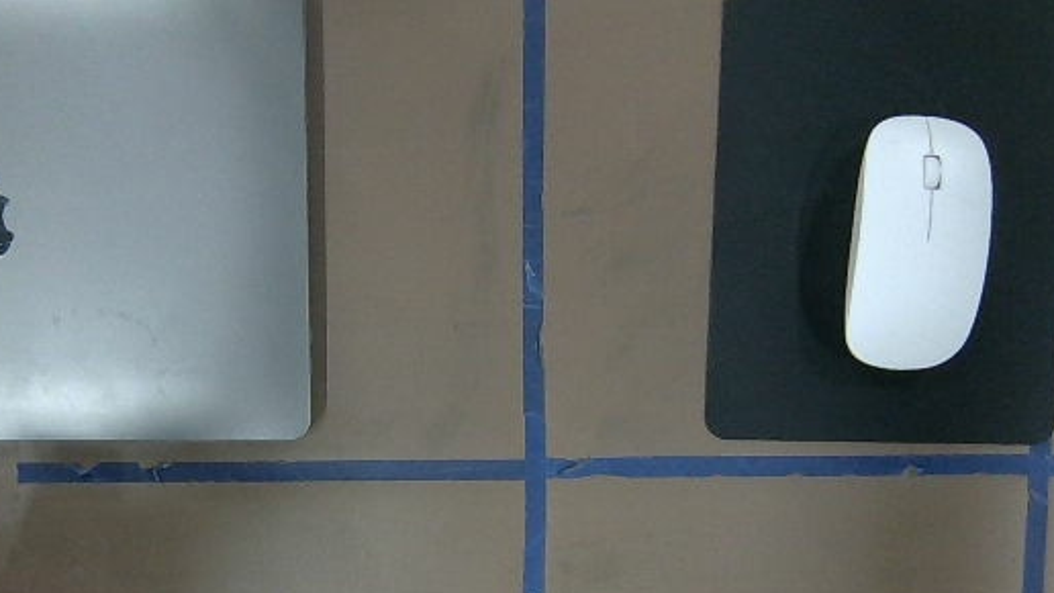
how long is the mouse near (922, 238) Best guess, 4.3in.
Measure the width of the mouse near (922, 238) from the image. Around 2.4in across.
